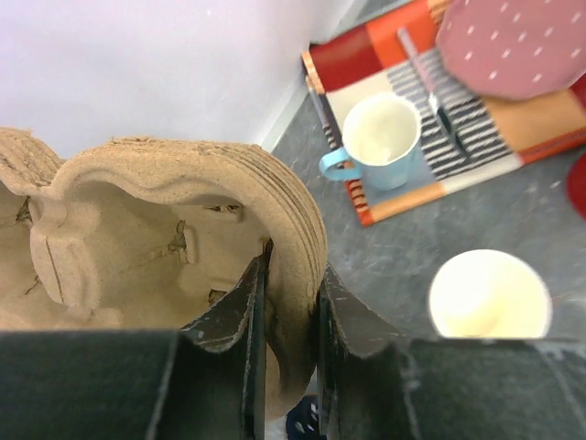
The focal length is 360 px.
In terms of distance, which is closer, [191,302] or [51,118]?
[191,302]

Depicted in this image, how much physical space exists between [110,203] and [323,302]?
94mm

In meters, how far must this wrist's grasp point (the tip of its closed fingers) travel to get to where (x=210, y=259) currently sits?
0.040

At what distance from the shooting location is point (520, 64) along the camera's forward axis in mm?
454

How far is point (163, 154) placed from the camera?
11.0cm

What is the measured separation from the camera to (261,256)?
0.142 meters

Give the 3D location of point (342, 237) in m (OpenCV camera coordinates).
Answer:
(0.059, 0.022, 0.480)

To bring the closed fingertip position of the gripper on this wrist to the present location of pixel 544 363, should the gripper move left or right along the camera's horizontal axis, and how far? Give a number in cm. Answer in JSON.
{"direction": "right", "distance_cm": 2.4}

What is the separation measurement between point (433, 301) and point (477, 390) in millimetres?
301

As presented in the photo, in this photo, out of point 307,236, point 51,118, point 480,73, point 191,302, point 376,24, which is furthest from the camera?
point 376,24

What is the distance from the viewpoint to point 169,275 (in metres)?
0.164

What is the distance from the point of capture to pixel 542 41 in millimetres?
453

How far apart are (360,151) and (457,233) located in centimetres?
16.0

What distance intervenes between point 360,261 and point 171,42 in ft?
1.089

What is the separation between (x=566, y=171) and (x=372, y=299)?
27.3 cm

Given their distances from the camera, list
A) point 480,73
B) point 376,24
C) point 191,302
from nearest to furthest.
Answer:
1. point 191,302
2. point 480,73
3. point 376,24

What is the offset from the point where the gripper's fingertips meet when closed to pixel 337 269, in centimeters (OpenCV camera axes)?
(5.3, 4.4, 32.2)

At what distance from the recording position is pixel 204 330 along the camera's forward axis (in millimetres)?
79

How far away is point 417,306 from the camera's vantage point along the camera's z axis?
1.412 feet

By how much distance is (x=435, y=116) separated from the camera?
1.570ft

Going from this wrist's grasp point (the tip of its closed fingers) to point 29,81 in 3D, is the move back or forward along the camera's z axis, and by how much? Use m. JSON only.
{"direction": "forward", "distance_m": 0.136}

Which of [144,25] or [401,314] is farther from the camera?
[401,314]

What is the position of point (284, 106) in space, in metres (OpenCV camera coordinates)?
(-0.022, -0.181, 0.568)

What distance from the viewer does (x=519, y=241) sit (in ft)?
1.356

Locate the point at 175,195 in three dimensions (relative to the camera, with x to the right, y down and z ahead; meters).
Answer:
(-0.039, -0.008, 0.115)

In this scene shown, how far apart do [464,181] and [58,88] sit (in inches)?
17.19

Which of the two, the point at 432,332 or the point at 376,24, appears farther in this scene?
the point at 376,24
